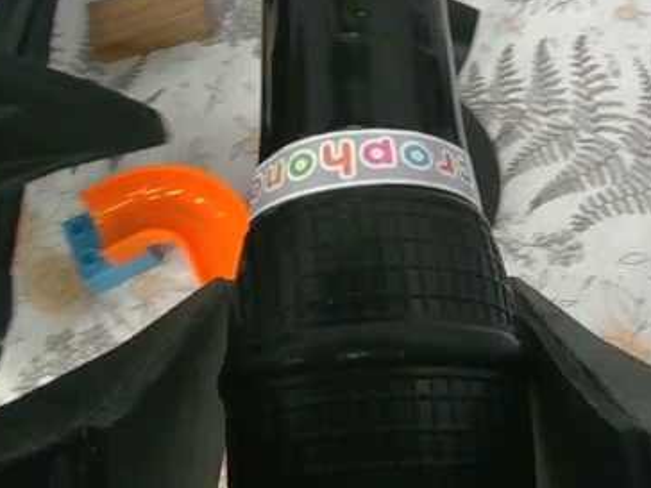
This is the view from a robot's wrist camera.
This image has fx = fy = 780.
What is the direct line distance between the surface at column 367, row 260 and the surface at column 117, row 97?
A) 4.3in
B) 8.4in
A) 4.3in
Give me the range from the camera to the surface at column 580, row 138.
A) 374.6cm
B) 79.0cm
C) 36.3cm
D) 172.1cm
C) 36.3cm
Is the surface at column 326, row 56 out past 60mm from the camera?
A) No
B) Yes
B) Yes
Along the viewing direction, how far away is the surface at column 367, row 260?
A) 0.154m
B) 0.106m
B) 0.106m
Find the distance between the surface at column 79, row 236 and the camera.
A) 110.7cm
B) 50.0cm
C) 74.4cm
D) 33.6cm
D) 33.6cm
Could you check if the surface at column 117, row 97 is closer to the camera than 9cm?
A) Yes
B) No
B) No
